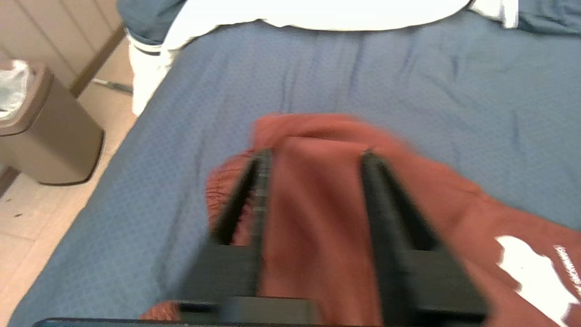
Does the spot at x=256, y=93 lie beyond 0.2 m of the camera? yes
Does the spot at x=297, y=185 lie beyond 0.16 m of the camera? yes
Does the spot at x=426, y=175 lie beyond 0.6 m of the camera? no
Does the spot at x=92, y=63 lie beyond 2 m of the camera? no
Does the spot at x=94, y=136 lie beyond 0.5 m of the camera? yes
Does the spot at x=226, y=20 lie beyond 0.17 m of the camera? yes
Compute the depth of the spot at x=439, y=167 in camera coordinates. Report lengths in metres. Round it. 0.29
